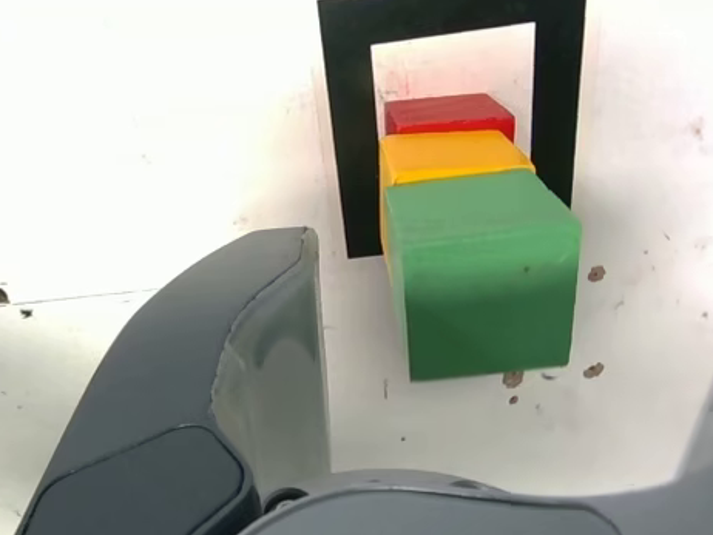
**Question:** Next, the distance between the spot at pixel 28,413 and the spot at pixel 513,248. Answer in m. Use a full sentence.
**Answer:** The estimated distance from the spot at pixel 513,248 to the spot at pixel 28,413 is 0.27 m.

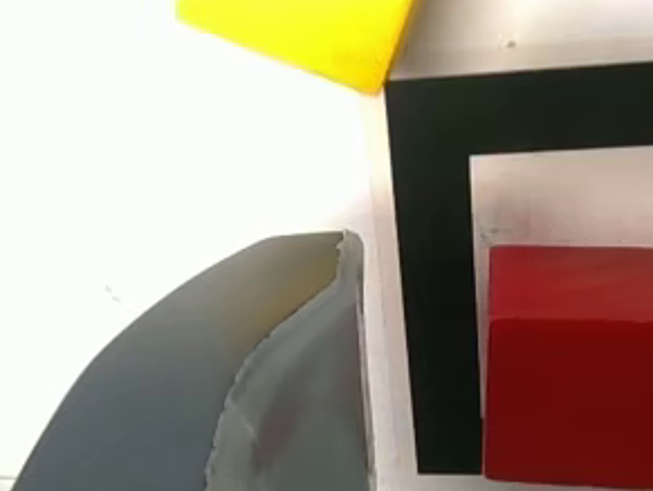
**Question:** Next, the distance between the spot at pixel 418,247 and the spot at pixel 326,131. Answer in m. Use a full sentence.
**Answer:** The estimated distance from the spot at pixel 326,131 to the spot at pixel 418,247 is 0.04 m.

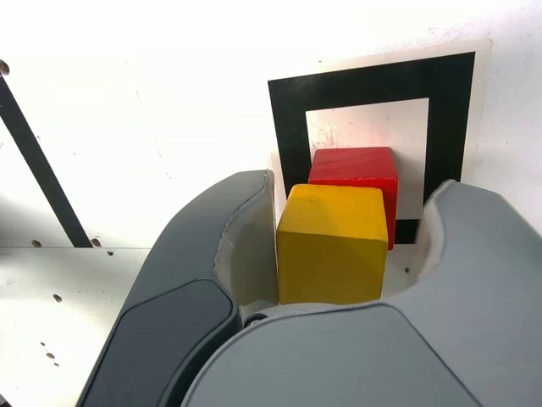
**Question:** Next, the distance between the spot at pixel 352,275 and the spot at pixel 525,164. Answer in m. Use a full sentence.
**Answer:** The estimated distance from the spot at pixel 525,164 to the spot at pixel 352,275 is 0.12 m.

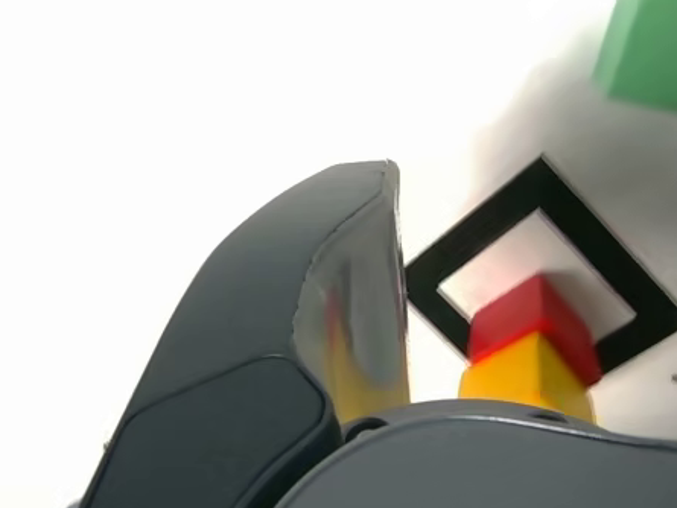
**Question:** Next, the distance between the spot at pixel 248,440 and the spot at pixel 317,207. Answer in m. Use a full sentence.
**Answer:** The estimated distance from the spot at pixel 317,207 to the spot at pixel 248,440 is 0.04 m.

